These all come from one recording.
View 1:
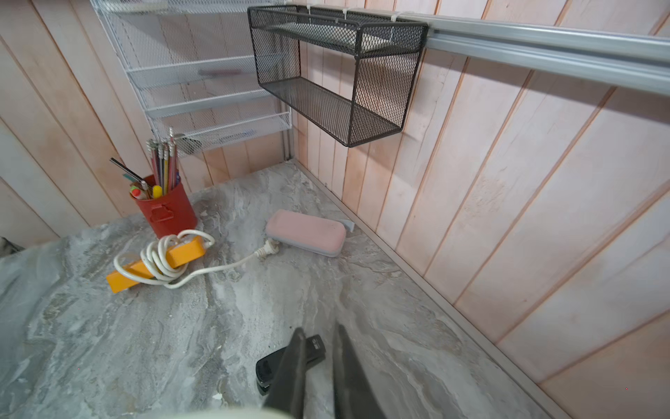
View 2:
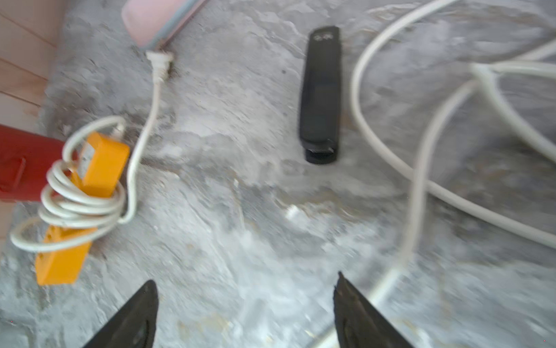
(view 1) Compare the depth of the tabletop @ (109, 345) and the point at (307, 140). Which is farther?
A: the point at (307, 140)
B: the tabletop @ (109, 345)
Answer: A
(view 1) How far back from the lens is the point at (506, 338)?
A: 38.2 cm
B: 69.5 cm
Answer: A
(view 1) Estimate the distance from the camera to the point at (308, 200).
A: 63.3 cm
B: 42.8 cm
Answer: A
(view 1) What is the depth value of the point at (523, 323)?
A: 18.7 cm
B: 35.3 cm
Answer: B
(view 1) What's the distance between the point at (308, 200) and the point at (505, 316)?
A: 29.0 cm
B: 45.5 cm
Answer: B
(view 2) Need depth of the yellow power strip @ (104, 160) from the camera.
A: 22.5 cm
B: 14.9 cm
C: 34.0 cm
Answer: A
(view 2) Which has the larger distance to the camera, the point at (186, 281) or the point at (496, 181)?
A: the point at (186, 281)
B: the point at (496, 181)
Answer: A
